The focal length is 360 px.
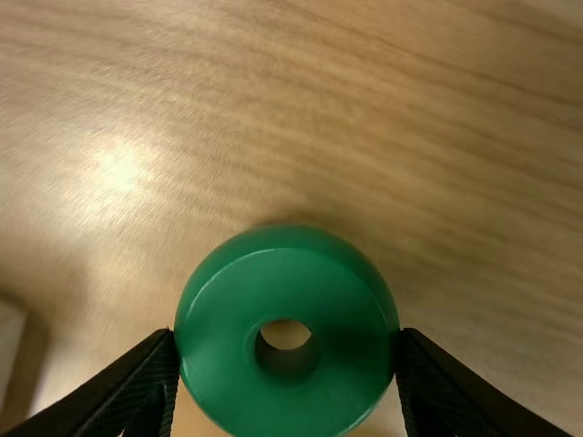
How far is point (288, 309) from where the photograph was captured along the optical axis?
0.08 meters

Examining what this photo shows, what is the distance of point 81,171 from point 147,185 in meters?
0.02

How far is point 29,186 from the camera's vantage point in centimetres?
10.8

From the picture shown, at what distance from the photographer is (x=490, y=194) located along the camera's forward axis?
0.345 ft

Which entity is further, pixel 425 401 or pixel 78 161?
pixel 78 161

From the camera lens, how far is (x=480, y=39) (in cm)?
9.6

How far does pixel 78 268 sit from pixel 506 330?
141 mm

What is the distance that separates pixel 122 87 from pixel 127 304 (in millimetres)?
68

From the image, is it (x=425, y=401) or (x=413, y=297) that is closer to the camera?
(x=425, y=401)

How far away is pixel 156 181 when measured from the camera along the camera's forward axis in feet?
0.35

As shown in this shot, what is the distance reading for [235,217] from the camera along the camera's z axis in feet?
0.36

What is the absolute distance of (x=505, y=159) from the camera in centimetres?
10.3

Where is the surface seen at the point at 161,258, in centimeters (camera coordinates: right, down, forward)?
(-3.9, 1.2, 11.2)

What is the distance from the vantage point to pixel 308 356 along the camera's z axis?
0.09 metres

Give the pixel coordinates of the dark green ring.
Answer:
(287,397)

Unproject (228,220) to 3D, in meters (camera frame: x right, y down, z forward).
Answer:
(-0.018, 0.000, 0.109)

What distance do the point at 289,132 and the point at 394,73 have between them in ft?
0.11
